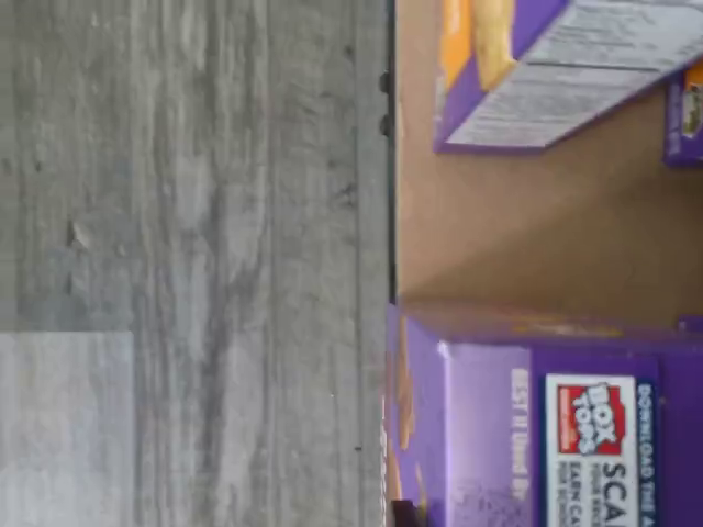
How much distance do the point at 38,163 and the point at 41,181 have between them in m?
0.010

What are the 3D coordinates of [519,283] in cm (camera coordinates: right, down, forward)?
(7.2, 0.4, 30.3)

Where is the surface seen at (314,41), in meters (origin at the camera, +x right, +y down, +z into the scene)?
(-0.025, -0.129, 0.366)

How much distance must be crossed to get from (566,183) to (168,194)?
0.207 meters

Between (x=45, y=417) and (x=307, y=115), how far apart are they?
0.217 meters

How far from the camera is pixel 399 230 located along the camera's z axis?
0.990ft

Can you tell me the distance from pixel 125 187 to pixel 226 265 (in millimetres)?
68

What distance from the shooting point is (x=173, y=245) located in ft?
1.190

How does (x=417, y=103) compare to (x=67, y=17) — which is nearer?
(x=417, y=103)

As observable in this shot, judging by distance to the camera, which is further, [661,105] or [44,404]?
[44,404]

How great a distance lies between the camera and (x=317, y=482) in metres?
0.368

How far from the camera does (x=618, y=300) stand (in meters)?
0.305

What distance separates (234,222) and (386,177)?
0.088 m

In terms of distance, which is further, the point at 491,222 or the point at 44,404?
the point at 44,404

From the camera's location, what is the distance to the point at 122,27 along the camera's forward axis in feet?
1.182

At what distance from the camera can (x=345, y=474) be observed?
36.9 centimetres

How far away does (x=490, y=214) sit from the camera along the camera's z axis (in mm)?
302

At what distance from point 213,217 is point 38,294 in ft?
0.333

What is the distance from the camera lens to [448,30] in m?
0.255

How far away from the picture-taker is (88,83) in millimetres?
359

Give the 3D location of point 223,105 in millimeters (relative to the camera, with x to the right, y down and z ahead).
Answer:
(-75, -93, 364)
